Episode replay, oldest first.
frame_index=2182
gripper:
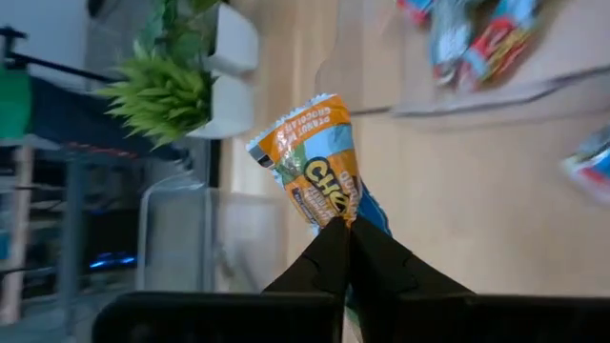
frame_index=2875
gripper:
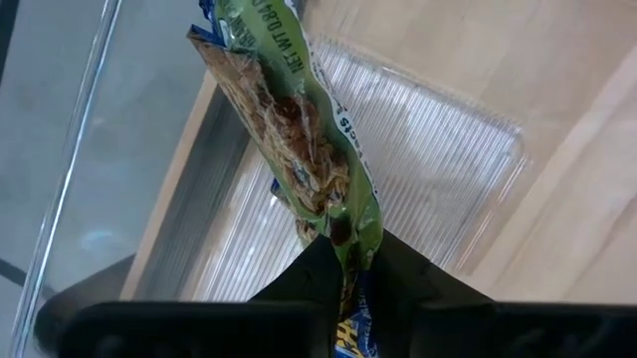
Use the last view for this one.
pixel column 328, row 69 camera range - 17.0 centimeters
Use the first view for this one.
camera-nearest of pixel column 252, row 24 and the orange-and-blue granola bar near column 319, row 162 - the orange-and-blue granola bar near column 319, row 162
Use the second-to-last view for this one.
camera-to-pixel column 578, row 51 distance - 19.7 centimeters
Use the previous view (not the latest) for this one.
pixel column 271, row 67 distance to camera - 40.4 centimeters
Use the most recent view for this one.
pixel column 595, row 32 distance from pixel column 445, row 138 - 8.1 centimeters
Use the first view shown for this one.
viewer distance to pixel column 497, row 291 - 20.8 centimeters
